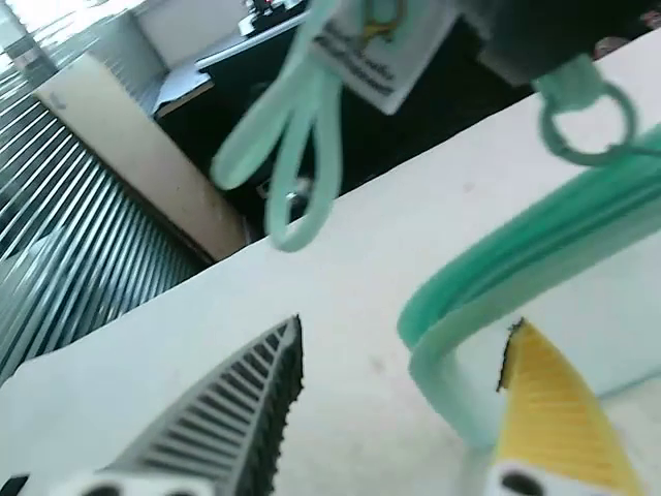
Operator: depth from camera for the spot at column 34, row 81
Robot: 95.3cm
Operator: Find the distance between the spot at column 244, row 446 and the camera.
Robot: 8.7cm
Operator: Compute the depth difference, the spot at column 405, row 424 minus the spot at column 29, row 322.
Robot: -38.8cm
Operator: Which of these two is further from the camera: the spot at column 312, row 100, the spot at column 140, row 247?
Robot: the spot at column 140, row 247
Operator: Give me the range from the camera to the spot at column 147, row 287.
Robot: 100.8cm
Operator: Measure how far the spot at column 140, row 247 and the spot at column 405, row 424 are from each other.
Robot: 88.8cm
